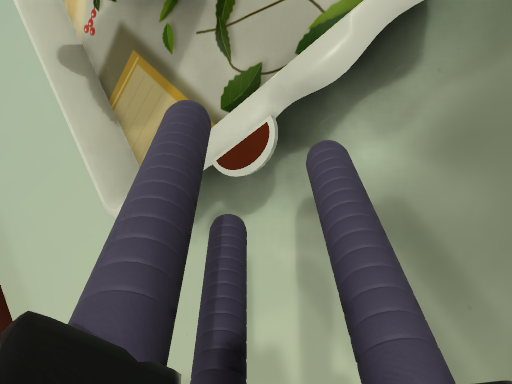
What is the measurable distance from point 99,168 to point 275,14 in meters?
0.145

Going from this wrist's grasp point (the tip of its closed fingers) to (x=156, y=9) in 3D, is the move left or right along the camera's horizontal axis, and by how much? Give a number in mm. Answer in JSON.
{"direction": "left", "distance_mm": 60}

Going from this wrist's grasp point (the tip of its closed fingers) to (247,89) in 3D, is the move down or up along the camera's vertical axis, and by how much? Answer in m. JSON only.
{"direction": "up", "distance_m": 0.046}

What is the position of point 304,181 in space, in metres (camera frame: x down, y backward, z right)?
(-0.006, -0.179, 0.026)

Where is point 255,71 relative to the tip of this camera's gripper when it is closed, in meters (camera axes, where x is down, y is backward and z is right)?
(-0.055, -0.042, 0.003)

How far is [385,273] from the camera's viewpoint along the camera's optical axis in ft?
0.251

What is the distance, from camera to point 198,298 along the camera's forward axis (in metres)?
0.227

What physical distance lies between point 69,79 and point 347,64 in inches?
7.91

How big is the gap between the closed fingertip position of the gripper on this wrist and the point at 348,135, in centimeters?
5.7

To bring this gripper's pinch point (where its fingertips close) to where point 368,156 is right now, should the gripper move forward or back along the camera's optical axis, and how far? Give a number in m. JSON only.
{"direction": "forward", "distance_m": 0.020}

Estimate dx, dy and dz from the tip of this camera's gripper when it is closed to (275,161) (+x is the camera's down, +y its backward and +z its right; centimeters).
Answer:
(-0.6, -4.6, 1.4)

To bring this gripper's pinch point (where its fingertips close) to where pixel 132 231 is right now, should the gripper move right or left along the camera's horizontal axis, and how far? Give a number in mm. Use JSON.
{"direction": "left", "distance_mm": 20}

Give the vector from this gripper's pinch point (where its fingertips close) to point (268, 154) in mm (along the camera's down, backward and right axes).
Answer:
(-6, -8, 9)

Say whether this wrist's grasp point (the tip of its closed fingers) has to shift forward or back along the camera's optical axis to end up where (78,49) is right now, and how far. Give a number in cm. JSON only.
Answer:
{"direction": "forward", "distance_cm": 11.1}

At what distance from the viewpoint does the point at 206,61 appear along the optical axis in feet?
0.650

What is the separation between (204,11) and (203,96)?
0.158 feet

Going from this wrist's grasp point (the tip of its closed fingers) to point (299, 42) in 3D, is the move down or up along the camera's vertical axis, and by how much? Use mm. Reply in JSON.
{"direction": "up", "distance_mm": 64}

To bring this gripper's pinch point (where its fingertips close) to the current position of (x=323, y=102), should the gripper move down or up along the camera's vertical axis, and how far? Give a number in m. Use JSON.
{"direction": "up", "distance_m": 0.034}

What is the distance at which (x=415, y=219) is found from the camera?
0.154m

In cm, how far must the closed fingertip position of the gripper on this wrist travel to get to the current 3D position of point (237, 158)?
1.8
